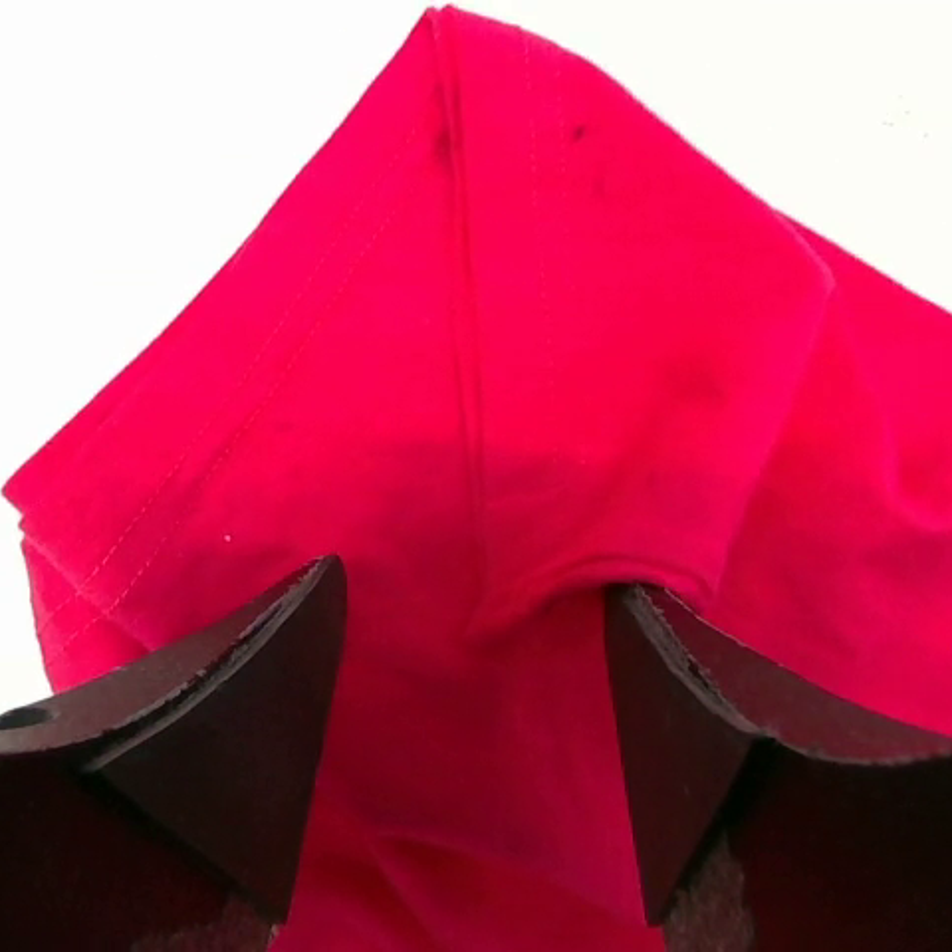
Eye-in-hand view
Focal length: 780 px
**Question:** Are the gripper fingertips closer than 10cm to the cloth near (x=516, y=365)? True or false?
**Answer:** true

